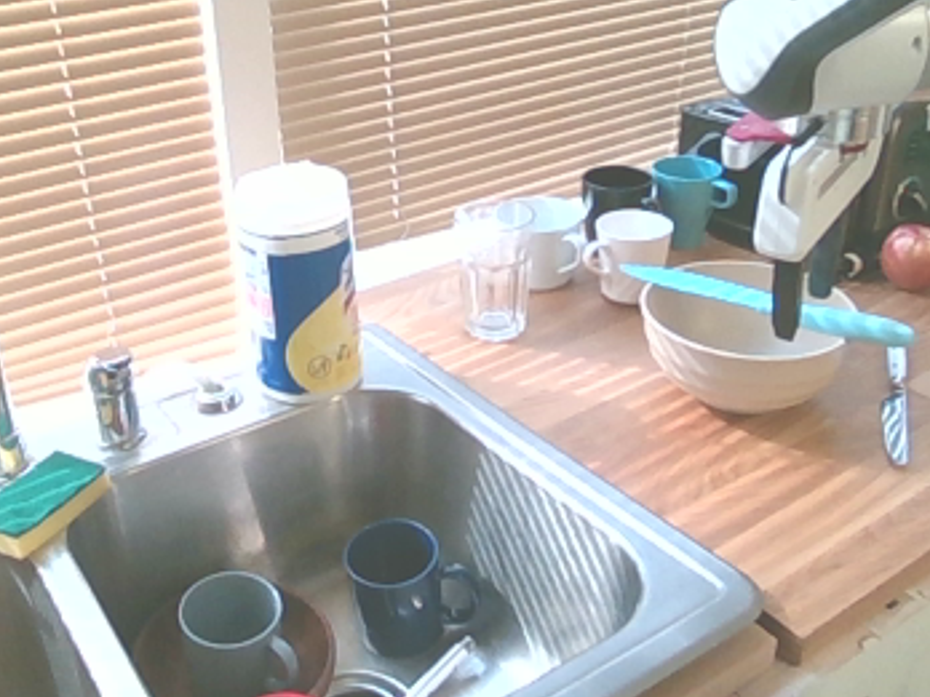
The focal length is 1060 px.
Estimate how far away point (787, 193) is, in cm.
77.7
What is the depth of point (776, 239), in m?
0.79
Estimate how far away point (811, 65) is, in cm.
65.2
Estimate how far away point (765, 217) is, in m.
0.79
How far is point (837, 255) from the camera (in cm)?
91.5
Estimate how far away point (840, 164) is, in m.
0.84
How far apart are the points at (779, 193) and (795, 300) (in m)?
0.12
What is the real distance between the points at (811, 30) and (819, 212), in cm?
23.0
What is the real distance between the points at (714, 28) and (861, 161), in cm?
25.0
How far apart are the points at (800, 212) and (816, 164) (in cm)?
3.8
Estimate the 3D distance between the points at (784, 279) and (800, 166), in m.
0.11
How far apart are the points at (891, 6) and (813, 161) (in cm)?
22.1
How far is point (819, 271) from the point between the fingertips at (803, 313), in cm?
4.6
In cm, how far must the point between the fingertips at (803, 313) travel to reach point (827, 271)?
4.7
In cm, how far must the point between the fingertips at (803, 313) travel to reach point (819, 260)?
5.2
